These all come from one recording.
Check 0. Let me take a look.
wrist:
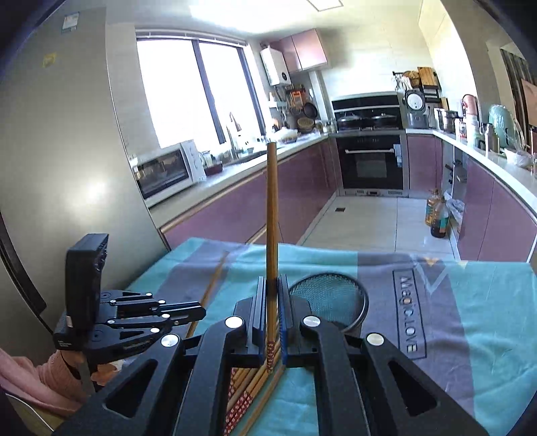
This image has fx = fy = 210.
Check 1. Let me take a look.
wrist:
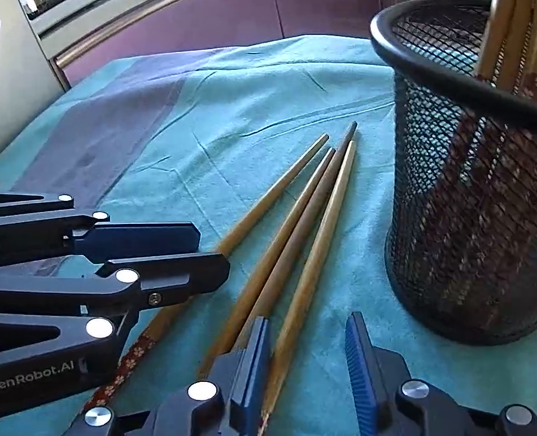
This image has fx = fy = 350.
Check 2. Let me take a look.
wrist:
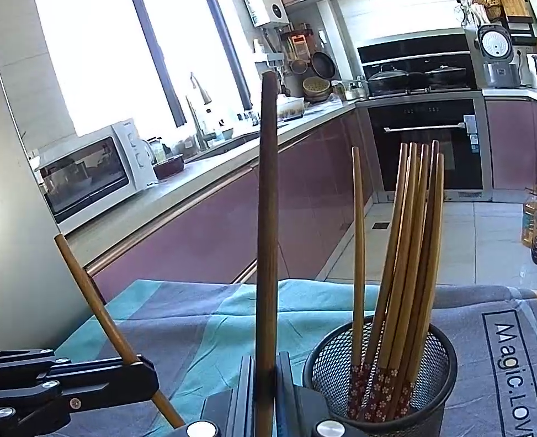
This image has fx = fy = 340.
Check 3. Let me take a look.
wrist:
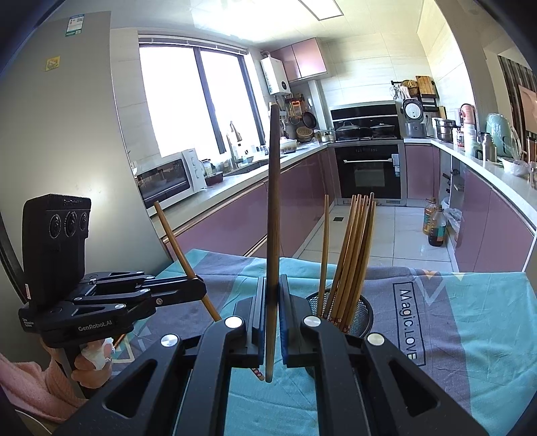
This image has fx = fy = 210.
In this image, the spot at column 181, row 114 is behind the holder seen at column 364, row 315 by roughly 1.18 m.
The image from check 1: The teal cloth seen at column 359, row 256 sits 0.14 m from the camera.
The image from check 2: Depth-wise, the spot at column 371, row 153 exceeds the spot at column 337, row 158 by 0.37 m.
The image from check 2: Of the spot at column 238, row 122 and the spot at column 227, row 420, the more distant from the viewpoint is the spot at column 238, row 122.
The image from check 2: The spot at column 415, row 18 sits 2.18 m from the camera.
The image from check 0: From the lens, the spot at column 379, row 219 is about 1.77 m away.
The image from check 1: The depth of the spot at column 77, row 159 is 0.26 m.
